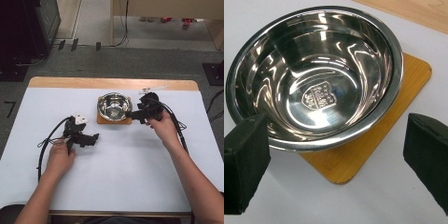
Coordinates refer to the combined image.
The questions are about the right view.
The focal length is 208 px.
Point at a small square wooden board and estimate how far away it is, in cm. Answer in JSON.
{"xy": [356, 159], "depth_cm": 16.5}
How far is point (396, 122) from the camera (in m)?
0.176
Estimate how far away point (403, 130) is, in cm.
17.2
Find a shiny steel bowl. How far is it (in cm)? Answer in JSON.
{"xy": [315, 75], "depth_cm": 20.4}
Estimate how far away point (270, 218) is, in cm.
16.1
